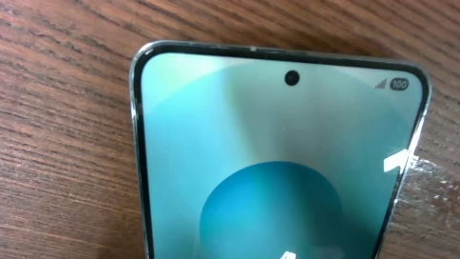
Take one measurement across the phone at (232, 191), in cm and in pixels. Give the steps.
True size ≈ 6.9 cm
Endpoints: (141, 191), (397, 191)
Size in pixels = 397 - 141 = 256 px
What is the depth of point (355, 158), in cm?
7.9
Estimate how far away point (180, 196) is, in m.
0.078
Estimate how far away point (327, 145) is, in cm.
7.6
